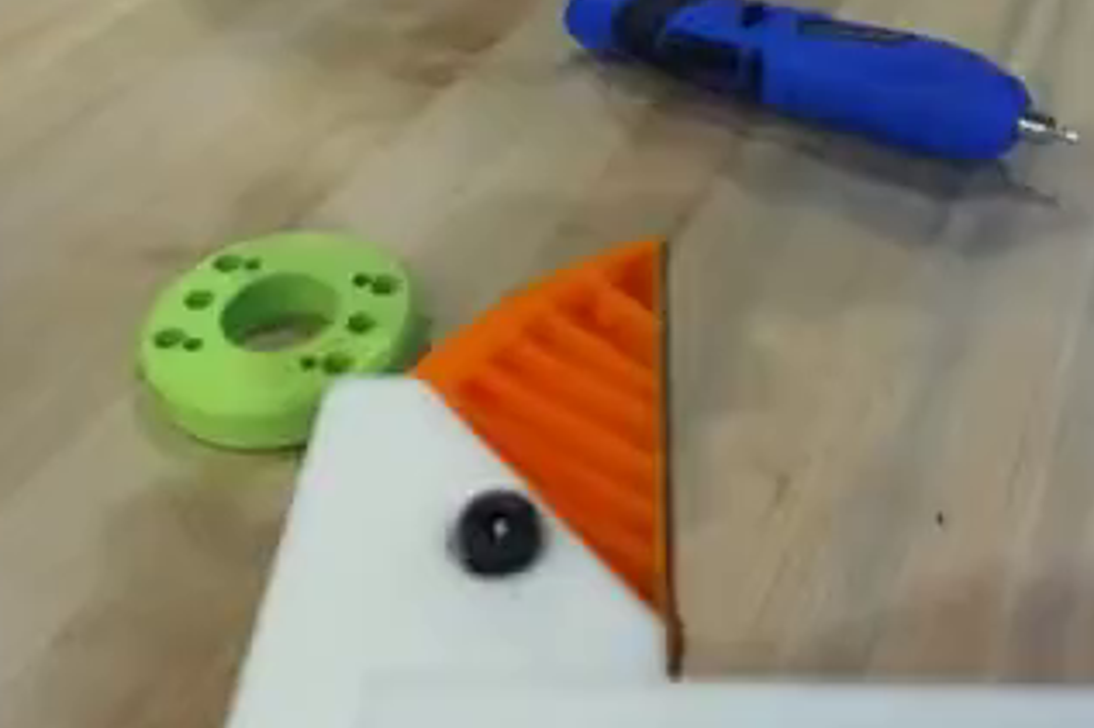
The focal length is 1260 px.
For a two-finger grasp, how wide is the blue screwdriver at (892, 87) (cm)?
About 4.2 centimetres.
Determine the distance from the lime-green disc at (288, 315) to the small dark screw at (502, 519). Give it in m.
About 0.316 metres.
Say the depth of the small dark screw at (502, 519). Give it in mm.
About 131 millimetres.
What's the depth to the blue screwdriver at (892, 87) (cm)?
About 48.5 centimetres.
